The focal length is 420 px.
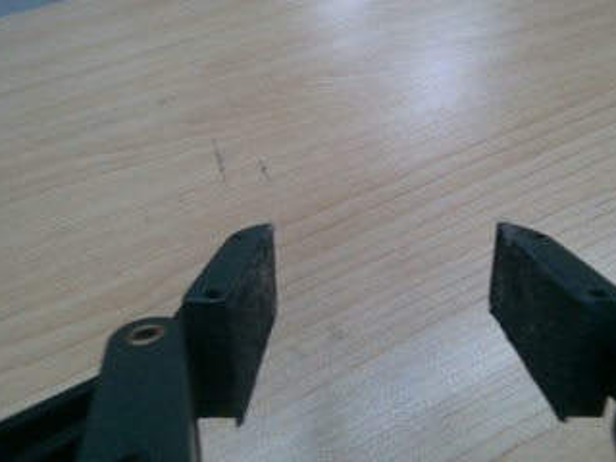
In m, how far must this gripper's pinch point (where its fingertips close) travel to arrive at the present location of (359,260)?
0.069

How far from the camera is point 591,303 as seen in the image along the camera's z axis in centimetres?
6.5

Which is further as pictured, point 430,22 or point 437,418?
point 430,22

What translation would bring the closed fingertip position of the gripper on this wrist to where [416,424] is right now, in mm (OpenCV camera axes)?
(18, 58, 26)

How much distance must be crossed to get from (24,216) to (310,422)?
185mm

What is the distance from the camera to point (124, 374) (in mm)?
63

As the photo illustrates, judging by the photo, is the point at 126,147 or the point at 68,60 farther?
the point at 68,60

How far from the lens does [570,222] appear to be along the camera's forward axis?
17.7cm

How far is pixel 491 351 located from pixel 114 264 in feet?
0.548

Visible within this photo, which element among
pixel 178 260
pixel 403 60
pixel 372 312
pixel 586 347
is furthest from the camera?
pixel 403 60

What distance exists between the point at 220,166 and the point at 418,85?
129 millimetres

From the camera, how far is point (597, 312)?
64 millimetres

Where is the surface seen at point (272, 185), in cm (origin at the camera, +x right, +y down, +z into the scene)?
(-1.8, -2.3, 21.7)

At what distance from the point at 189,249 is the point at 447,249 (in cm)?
11.7

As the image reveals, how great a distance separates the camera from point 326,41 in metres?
0.296

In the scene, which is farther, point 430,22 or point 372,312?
point 430,22

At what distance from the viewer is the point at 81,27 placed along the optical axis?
355mm

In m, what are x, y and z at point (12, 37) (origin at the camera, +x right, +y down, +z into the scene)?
(-0.240, -0.158, 0.358)

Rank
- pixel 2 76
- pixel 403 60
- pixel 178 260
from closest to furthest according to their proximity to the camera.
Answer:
pixel 178 260 < pixel 403 60 < pixel 2 76

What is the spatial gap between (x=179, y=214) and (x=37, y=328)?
76mm

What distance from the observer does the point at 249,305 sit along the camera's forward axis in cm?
8.6

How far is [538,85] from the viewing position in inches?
9.33

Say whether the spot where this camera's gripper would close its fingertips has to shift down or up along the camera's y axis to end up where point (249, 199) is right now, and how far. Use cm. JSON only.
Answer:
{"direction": "up", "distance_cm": 2.3}

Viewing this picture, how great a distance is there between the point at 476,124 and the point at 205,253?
0.159 m

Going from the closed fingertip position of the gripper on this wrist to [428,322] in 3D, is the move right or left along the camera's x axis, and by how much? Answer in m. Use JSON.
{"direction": "right", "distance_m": 0.028}

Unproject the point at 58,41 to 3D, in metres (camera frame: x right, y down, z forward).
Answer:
(-0.196, -0.150, 0.344)

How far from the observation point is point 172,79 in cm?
28.9
